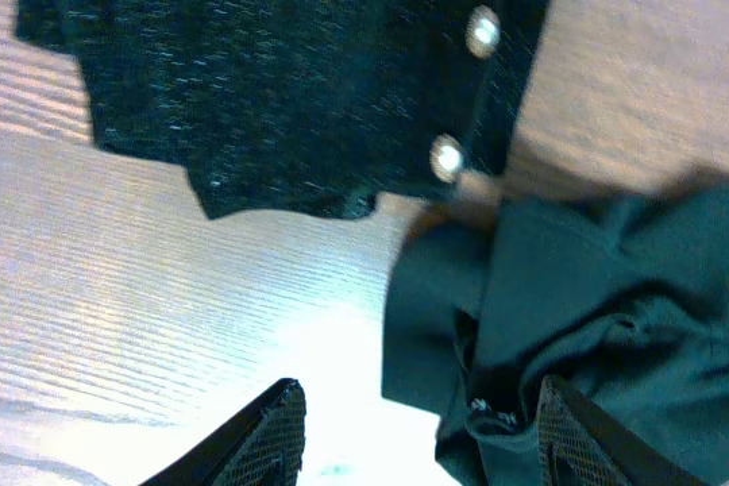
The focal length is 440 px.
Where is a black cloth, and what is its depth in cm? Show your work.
Position in the image: (292, 95)
Edges: (91, 109), (517, 109)
Apparent size = 517 − 91 = 426 px
Real size ≈ 25.8 cm
Depth = focal length × real size ÷ apparent size = 440 × 25.8 ÷ 426 = 26.6 cm
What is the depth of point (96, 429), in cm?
31.5
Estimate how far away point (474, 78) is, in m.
0.24
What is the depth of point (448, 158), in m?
0.23
